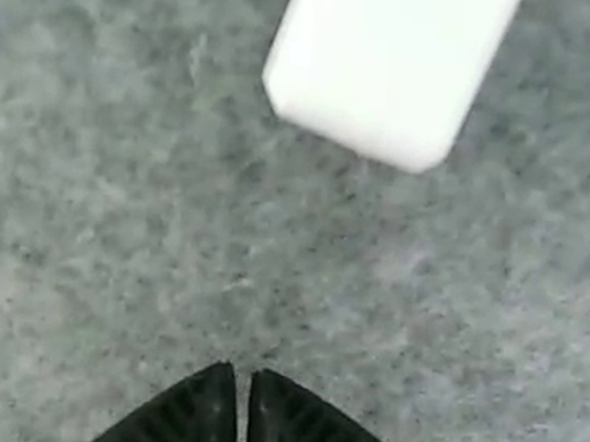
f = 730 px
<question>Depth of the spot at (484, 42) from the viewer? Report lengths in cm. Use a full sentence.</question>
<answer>The spot at (484, 42) lies at roughly 7.5 centimeters from the camera.</answer>
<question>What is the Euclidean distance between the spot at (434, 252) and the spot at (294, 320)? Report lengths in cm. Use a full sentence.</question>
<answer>Between the spot at (434, 252) and the spot at (294, 320), the distance is 2.5 centimeters.</answer>
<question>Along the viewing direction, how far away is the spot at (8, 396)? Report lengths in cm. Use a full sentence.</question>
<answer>In this image, the depth of the spot at (8, 396) is roughly 12.3 centimeters.</answer>
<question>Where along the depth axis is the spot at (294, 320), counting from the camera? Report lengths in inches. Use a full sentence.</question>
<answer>Along the camera's viewing axis, the spot at (294, 320) is 4.8 inches out.</answer>
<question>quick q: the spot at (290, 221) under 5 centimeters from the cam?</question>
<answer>no</answer>
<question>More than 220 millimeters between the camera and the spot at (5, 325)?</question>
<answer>no</answer>
